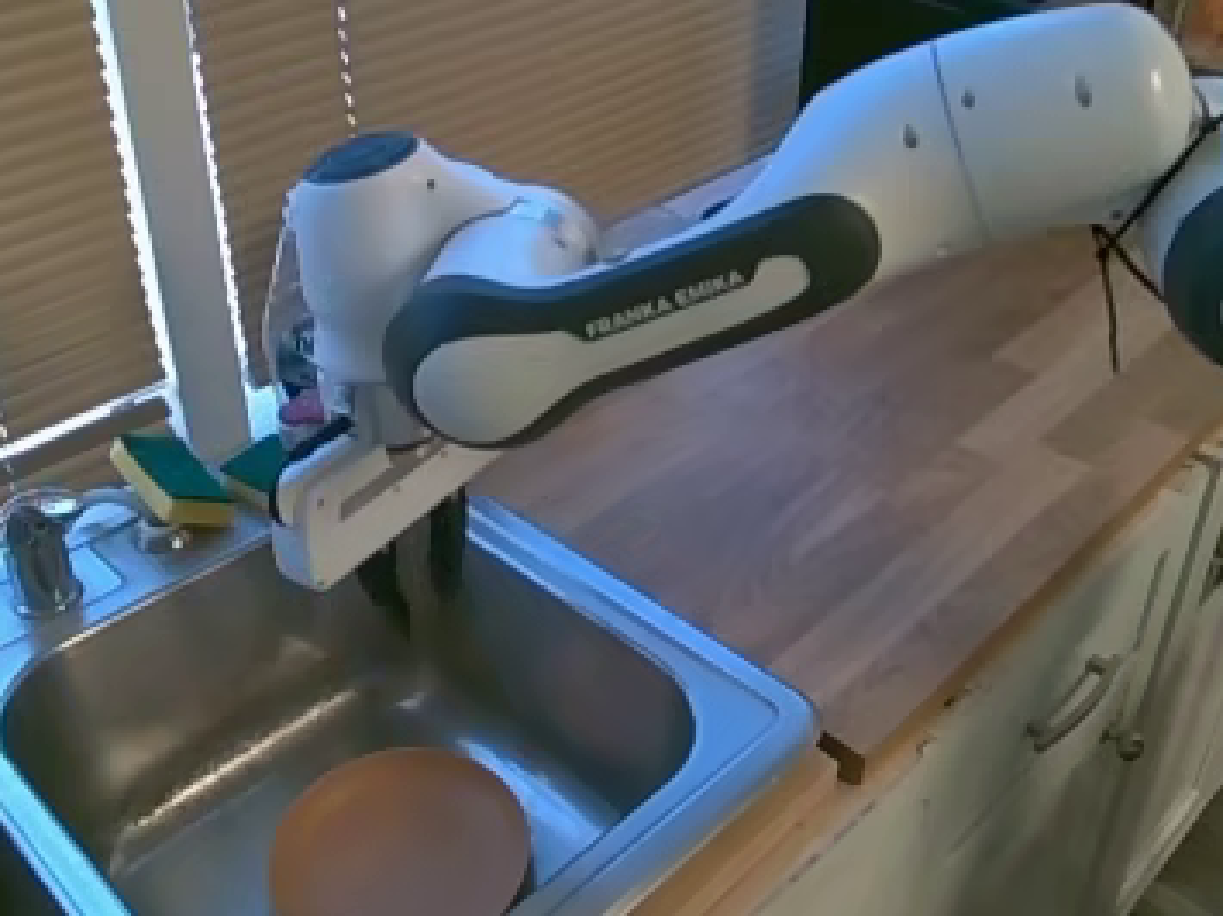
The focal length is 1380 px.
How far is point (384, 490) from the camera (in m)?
0.865
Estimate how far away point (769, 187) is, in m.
0.681
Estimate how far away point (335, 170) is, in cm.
77.4
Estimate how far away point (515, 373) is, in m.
0.695
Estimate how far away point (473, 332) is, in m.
0.691
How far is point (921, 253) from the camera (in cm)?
70.0
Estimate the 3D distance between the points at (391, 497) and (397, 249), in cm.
18.0
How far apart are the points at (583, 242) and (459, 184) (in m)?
0.078
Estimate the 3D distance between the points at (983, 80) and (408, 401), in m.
0.329
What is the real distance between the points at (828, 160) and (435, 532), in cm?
40.9
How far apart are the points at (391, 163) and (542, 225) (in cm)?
9.1
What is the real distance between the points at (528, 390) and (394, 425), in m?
0.157
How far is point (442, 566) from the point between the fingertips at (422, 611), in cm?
3.7
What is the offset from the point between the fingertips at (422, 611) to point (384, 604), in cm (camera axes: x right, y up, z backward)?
-2.3, 1.1, 3.3
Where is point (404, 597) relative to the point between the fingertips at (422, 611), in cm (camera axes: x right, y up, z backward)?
-0.8, 1.7, 4.0
